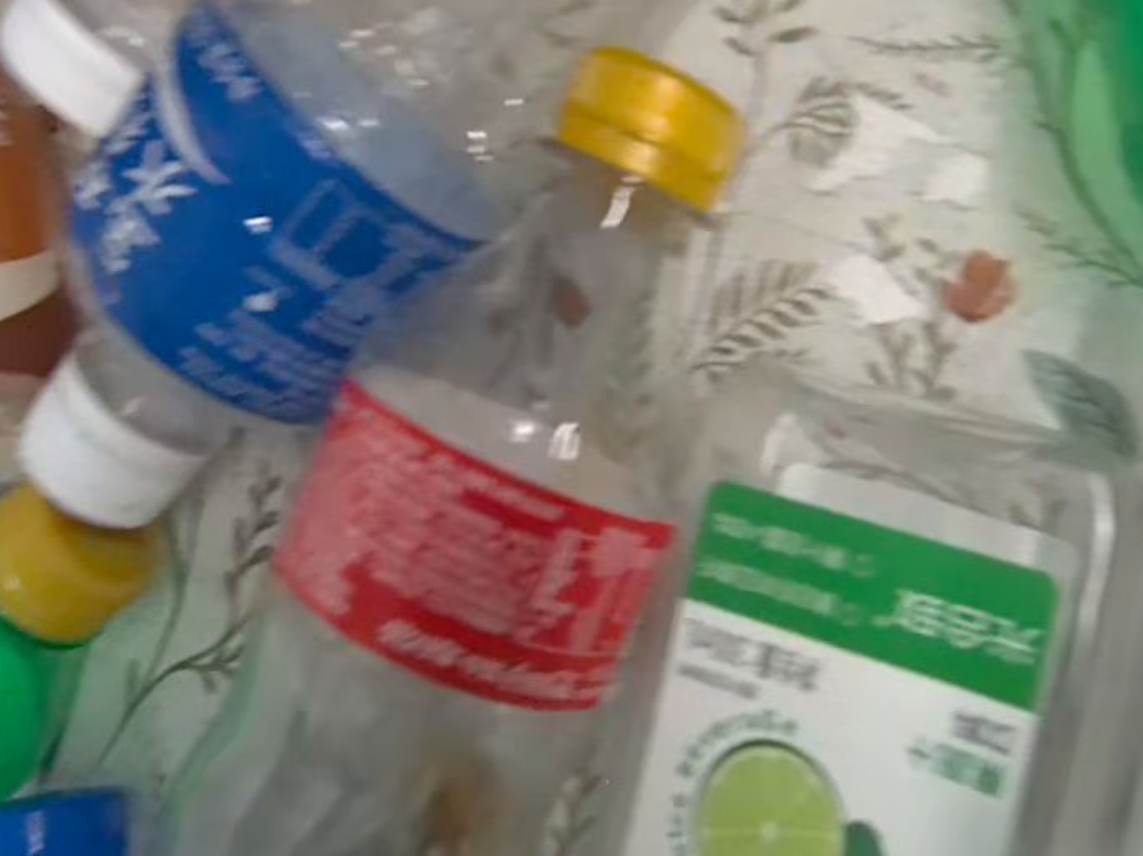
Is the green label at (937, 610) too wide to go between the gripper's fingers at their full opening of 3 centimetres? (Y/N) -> N
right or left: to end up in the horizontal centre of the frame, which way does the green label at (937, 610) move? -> left
